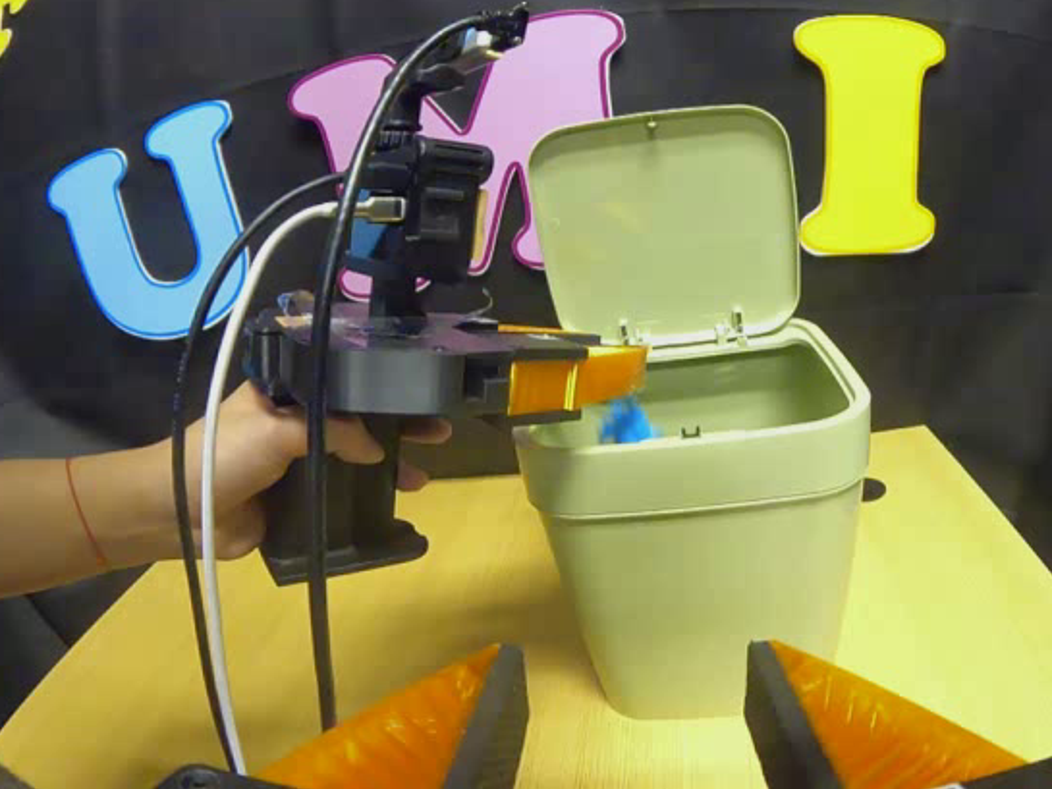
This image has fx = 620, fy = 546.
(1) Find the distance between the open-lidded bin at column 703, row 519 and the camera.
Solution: 32.8 cm or so.
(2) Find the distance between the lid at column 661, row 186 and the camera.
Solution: 42.0 cm or so.
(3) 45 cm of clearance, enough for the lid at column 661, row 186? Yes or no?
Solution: yes
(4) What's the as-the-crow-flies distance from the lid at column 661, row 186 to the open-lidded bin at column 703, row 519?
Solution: 26.3 cm or so.
